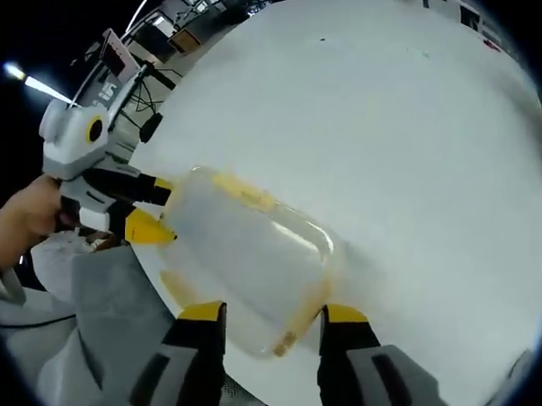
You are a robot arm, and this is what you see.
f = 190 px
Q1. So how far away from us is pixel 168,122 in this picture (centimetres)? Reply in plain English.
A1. From the lens, pixel 168,122 is about 42.5 cm away.

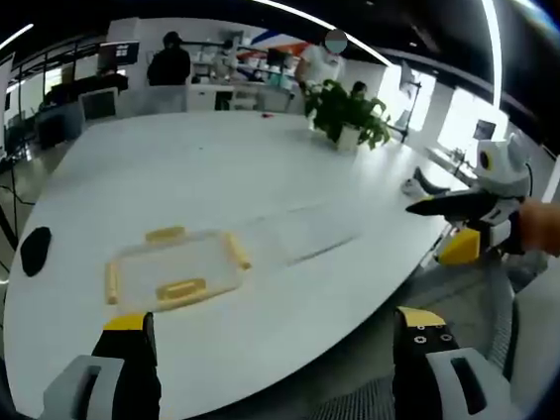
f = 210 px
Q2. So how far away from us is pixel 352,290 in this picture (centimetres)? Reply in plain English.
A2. From the lens, pixel 352,290 is about 28.2 cm away.

